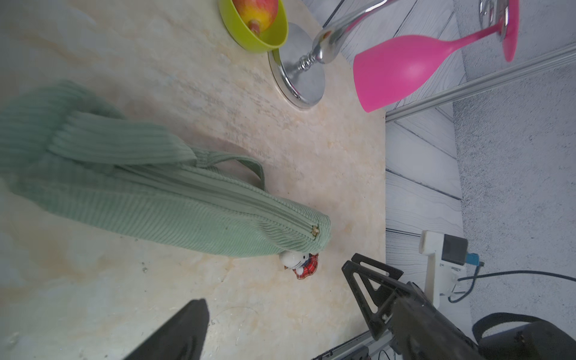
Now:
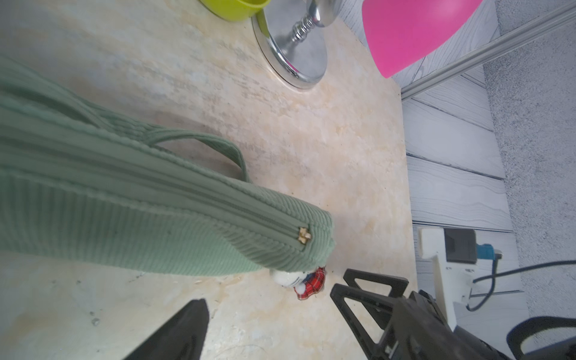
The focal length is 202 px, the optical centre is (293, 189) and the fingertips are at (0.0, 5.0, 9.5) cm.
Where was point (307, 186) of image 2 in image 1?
[300, 189]
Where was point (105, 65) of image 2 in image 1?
[163, 83]
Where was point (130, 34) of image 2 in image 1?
[180, 60]
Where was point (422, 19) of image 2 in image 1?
[397, 76]
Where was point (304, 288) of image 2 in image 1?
[302, 270]
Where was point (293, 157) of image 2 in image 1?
[291, 163]
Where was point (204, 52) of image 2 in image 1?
[231, 76]
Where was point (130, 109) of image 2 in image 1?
[177, 117]
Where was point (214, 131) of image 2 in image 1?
[234, 138]
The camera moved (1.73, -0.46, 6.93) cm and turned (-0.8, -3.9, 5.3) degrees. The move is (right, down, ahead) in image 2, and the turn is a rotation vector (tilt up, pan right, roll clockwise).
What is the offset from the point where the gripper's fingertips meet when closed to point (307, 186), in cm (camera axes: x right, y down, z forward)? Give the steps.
Same point in image 1: (300, 189)
Lens distortion: small
Without the rotation = (300, 189) rotated by (0.8, 3.9, -5.3) degrees = (314, 185)
Shift in x = 314 - 307 = 7 px, too small to triangulate
Depth by eye: about 33.0 cm
Right of the camera = (x - centre x) * depth / focal length = (307 - 293) * 33.0 / 202 = 2.3 cm
Down from the camera = (y - centre y) * depth / focal length = (186 - 189) * 33.0 / 202 = -0.5 cm
From the fingertips = (right, down, depth) - fingertips = (2.3, -0.5, 33.0) - (0.0, 5.0, 9.5) = (2.3, -5.5, 23.5) cm
If I closed now, would that point be between the fingertips? no
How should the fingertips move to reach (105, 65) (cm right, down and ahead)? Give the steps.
Same point in image 1: (163, 83)
Lens distortion: small
Without the rotation = (163, 83) rotated by (0.8, 3.9, -5.3) degrees = (172, 95)
Shift in x = 172 - 105 = 67 px
Pixels from centre = 172 - 293 = -121 px
Depth = (focal length * move right - pixels from centre * move ahead) / shift = (202 * 1.73 - (-121) * 6.93) / 67 = (349.46 - (-838.53)) / 67 = 1187.99 / 67 = 17.7 cm
Right of the camera: about -16.5 cm
Down from the camera: about -10.2 cm
From the fingertips = (right, down, depth) - fingertips = (-16.5, -10.2, 17.7) - (0.0, 5.0, 9.5) = (-16.5, -15.2, 8.2) cm
If I closed now, would that point be between the fingertips? no
